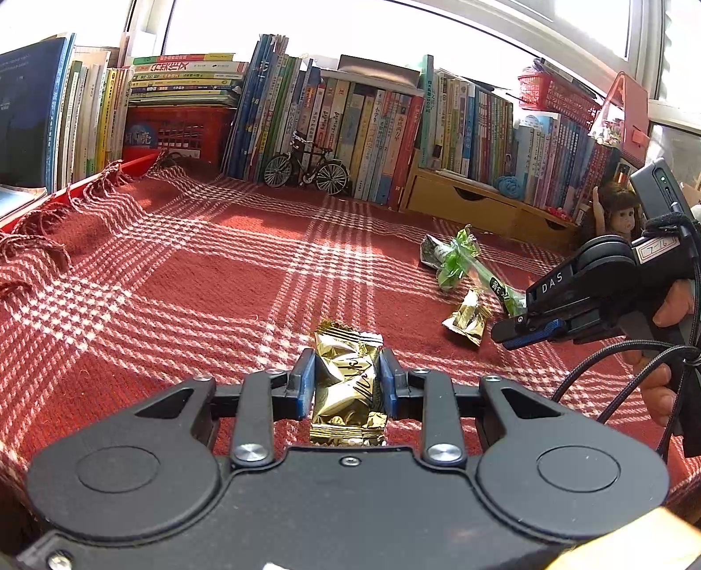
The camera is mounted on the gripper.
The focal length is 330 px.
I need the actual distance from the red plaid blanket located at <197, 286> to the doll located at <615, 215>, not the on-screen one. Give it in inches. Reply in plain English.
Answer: The doll located at <615, 215> lies at a distance from the red plaid blanket located at <197, 286> of about 30.5 inches.
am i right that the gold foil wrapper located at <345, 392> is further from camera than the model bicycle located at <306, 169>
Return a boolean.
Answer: False
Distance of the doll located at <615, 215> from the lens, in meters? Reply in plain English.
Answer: The distance between the lens and the doll located at <615, 215> is 0.535 meters.
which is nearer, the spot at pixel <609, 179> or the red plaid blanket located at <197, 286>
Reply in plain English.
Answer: In this photo, of the spot at pixel <609, 179> and the red plaid blanket located at <197, 286>, the one closer to the camera is the red plaid blanket located at <197, 286>.
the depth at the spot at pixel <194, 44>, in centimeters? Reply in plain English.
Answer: Along the camera's viewing axis, the spot at pixel <194, 44> is 64.4 centimeters out.
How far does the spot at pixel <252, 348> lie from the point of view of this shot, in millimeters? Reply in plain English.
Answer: The camera is separated from the spot at pixel <252, 348> by 214 millimeters.
